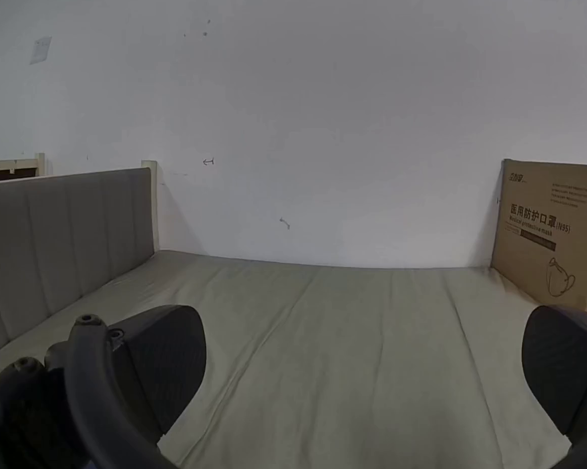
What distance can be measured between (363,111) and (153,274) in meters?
1.01

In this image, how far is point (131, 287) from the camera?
0.88 metres

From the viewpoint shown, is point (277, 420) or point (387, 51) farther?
point (387, 51)

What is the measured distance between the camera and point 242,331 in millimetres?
724

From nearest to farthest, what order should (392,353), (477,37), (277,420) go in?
1. (277,420)
2. (392,353)
3. (477,37)

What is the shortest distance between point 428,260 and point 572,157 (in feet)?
3.00

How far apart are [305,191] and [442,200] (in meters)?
0.56

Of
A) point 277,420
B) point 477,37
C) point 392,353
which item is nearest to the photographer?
point 277,420

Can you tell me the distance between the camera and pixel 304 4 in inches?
35.97

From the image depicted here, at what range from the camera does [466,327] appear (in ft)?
2.22

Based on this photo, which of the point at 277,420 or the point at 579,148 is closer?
the point at 277,420

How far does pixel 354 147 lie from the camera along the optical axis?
1.05 metres

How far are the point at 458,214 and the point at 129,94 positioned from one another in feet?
5.20

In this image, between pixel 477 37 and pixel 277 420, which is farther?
pixel 477 37

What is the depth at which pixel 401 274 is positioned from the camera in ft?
3.54

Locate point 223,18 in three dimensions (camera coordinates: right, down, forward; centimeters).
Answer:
(-35.7, -88.1, 97.4)

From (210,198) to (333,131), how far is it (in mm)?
578

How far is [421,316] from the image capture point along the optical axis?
769mm

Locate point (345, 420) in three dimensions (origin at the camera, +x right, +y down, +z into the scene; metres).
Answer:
(0.070, 0.336, 0.446)

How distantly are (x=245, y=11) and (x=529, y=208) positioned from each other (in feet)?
4.65

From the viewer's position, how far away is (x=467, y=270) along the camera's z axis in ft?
3.53

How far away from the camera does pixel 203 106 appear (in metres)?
1.09

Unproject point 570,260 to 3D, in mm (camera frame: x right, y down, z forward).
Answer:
(820, 132, 593)
